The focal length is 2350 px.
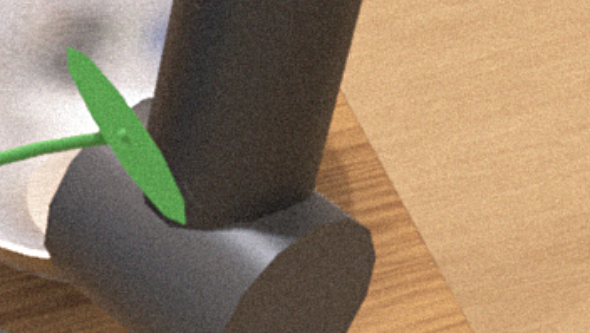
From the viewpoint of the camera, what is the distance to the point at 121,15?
3.680ft

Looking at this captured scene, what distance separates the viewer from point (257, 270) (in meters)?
0.775

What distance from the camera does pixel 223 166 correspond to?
2.532ft

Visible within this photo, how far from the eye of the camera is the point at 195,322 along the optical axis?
78.3cm

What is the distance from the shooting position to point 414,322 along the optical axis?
3.413 ft

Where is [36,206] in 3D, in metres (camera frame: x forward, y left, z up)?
(1.082, 0.118, -0.018)

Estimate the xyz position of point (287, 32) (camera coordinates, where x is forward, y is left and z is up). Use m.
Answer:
(0.743, 0.002, 0.042)

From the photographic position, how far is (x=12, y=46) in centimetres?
111.1

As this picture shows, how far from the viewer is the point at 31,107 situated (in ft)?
3.655

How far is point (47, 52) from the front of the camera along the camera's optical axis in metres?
1.119

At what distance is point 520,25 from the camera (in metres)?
2.225
